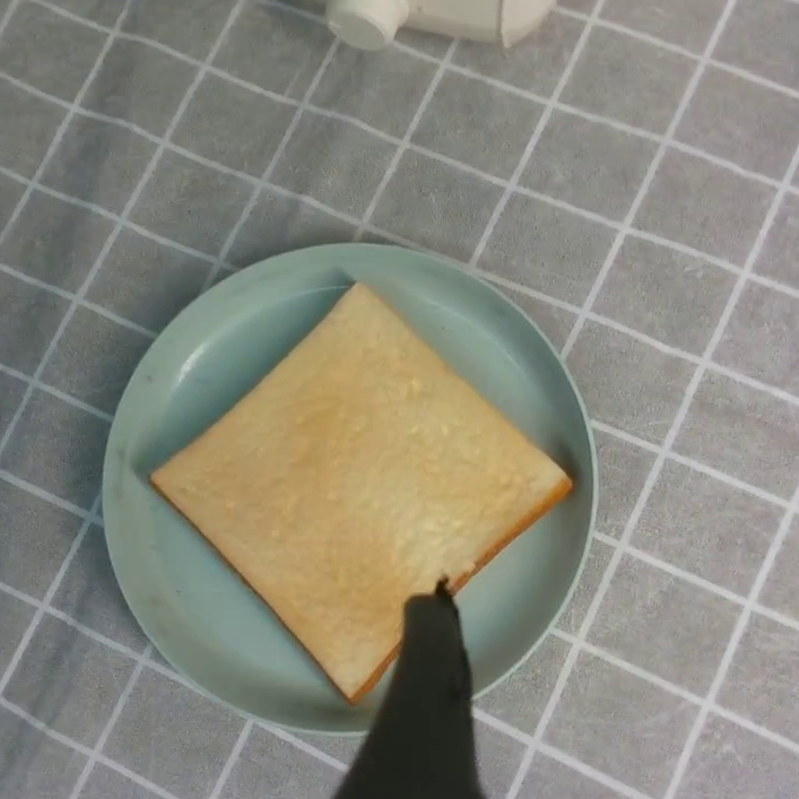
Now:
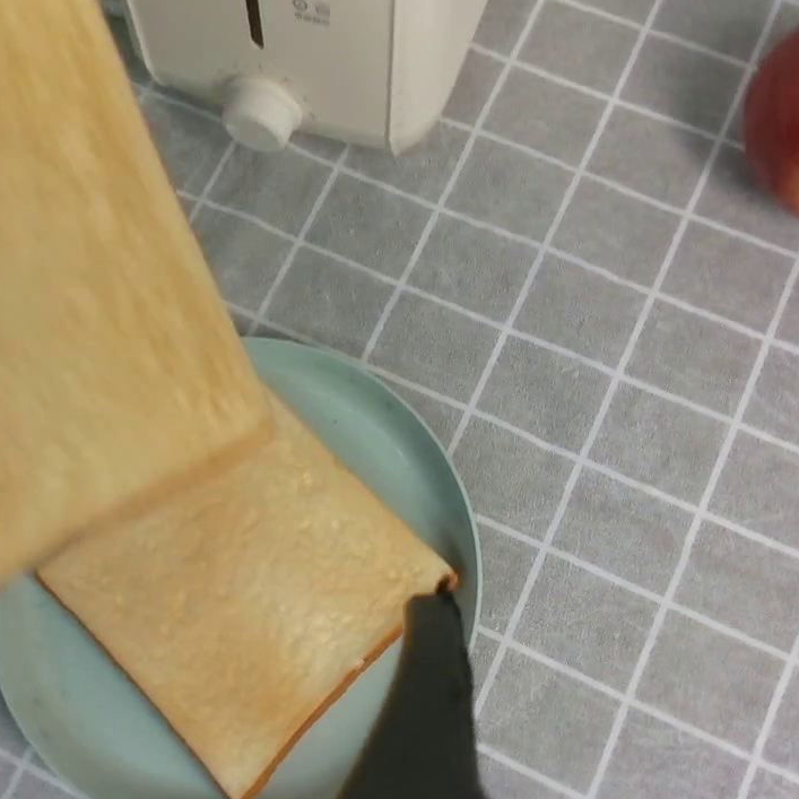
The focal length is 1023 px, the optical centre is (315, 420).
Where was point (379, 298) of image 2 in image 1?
[488, 201]
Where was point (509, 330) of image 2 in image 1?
[627, 229]
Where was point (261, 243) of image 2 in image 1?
[365, 147]
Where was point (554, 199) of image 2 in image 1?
[676, 90]
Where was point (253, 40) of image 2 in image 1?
out of view
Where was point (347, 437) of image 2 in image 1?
[456, 343]
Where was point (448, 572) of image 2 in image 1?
[562, 477]
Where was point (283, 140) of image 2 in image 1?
[387, 37]
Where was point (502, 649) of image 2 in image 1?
[618, 554]
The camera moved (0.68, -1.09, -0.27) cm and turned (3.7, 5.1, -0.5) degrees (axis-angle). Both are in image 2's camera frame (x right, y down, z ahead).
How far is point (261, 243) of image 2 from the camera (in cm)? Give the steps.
In image 1: (365, 147)
Lens distortion: small
Without the rotation = (365, 147) rotated by (-3.7, -5.1, 0.5) degrees = (276, 217)
Disparity in y = 217 - 243 = -26 px
Pixels from centre = 217 - 420 = -203 px
Depth = (focal length * move down - pixels from centre * move ahead) / disparity = (1023 * (-1.09) - (-203) * (-0.27)) / (-26) = (-1115.07 - 54.81) / (-26) = -1169.88 / (-26) = 45.0 cm
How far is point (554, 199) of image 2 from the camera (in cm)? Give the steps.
In image 1: (676, 90)
Lens distortion: small
Without the rotation = (676, 90) rotated by (-3.7, -5.1, 0.5) degrees = (573, 172)
Disparity in y = 172 - 199 = -27 px
Pixels from centre = 172 - 420 = -248 px
Depth = (focal length * move down - pixels from centre * move ahead) / disparity = (1023 * (-1.09) - (-248) * (-0.27)) / (-27) = (-1115.07 - 66.96) / (-27) = -1182.03 / (-27) = 43.8 cm
